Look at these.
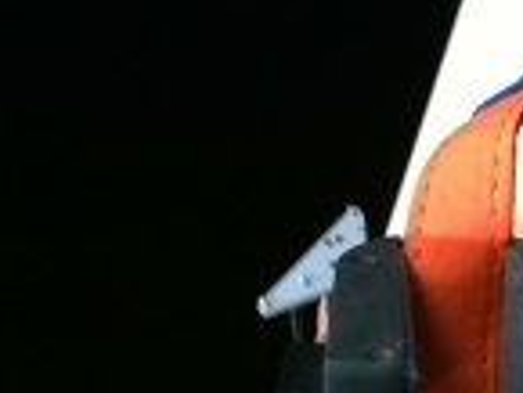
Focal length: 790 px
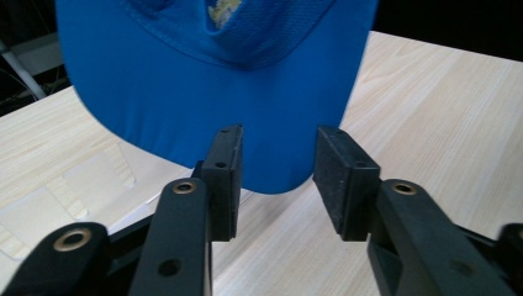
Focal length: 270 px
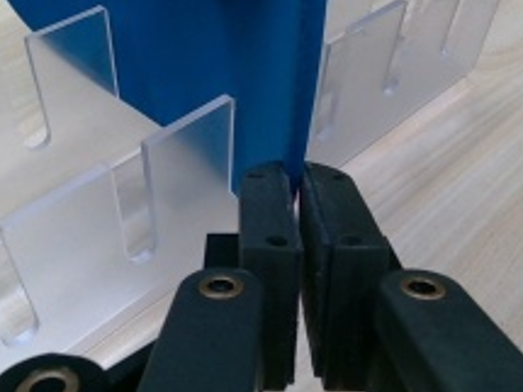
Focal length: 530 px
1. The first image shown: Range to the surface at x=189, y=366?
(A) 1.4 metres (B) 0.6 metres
(A) 1.4 metres
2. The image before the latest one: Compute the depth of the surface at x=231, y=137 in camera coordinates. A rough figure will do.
0.1 metres
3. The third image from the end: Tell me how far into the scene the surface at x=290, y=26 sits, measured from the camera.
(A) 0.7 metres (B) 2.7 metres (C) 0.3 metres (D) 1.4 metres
(D) 1.4 metres
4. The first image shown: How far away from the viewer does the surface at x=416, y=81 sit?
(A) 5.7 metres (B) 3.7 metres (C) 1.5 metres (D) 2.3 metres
(C) 1.5 metres
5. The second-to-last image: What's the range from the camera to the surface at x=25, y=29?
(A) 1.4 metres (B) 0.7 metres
(A) 1.4 metres
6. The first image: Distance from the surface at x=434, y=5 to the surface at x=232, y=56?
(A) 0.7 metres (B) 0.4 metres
(B) 0.4 metres
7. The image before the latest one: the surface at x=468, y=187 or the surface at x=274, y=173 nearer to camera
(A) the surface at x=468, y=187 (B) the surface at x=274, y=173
(B) the surface at x=274, y=173
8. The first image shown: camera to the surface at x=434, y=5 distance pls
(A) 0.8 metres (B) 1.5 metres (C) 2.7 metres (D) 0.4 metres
(B) 1.5 metres
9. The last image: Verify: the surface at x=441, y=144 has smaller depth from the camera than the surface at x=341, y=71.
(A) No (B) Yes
(A) No
